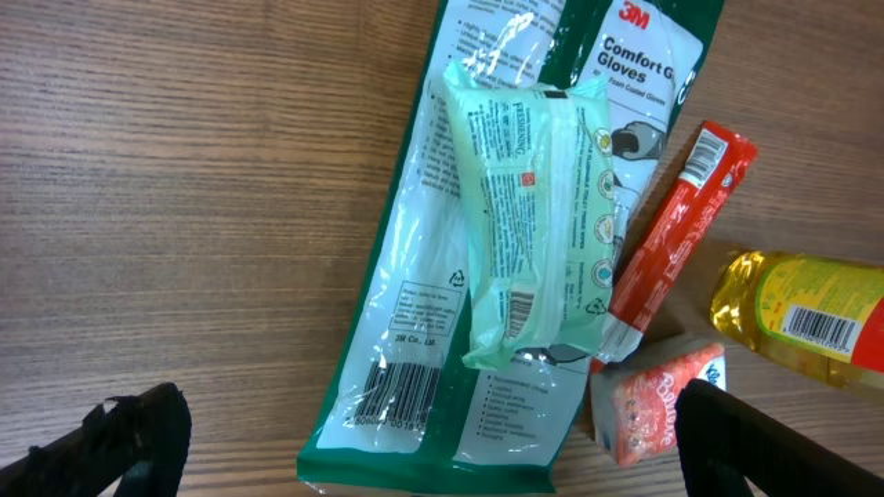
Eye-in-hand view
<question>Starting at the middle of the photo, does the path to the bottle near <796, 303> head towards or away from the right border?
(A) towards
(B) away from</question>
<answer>A</answer>
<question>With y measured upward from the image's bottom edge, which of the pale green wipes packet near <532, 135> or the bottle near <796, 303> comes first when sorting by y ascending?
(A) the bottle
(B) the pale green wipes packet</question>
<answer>A</answer>
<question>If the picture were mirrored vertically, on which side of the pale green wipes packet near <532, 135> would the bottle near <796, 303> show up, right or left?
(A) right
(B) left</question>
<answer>A</answer>
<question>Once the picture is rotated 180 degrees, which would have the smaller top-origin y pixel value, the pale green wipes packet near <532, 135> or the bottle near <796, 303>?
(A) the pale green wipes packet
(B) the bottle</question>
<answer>B</answer>
